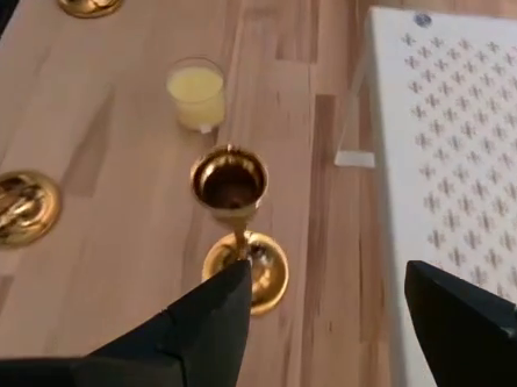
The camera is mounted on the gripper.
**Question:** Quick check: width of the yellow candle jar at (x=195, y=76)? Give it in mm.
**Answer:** 45 millimetres

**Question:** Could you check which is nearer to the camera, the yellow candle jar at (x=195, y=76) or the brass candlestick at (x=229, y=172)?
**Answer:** The brass candlestick

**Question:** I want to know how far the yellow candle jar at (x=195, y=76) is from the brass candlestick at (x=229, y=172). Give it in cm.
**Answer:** 20.1 centimetres

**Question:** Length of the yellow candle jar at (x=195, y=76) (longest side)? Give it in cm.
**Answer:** 6.3 centimetres

